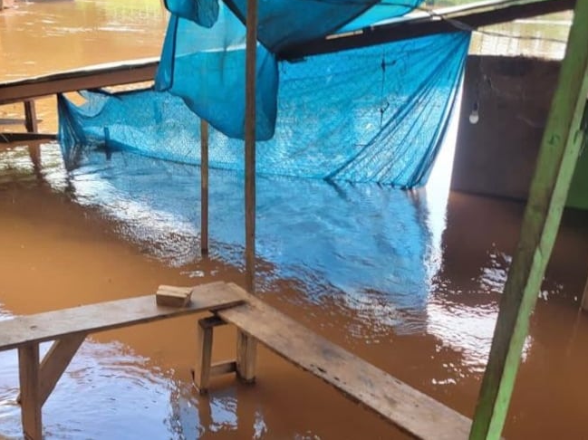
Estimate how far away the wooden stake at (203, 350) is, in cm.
276.2
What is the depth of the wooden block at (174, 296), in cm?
262.3
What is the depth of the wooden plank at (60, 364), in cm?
248.5
